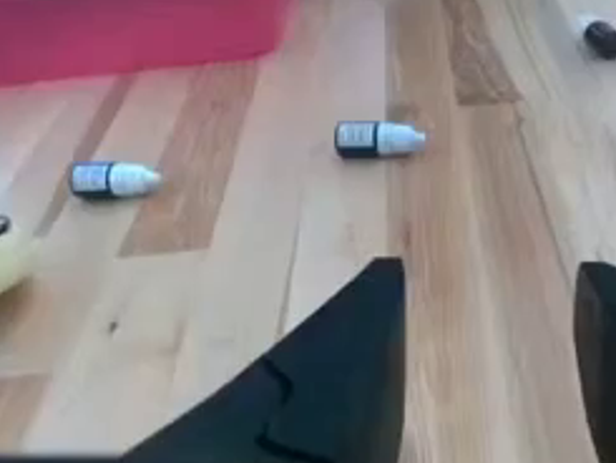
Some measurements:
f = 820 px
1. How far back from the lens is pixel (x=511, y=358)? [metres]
Approximately 0.315 metres.
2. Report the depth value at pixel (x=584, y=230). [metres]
Pixel (x=584, y=230) sits about 0.368 metres away.
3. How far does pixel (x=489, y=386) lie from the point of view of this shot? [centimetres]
Close to 30.6 centimetres.
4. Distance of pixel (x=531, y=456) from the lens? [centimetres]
27.8 centimetres from the camera.
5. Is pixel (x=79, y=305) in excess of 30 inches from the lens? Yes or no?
no
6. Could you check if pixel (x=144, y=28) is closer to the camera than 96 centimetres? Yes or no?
yes
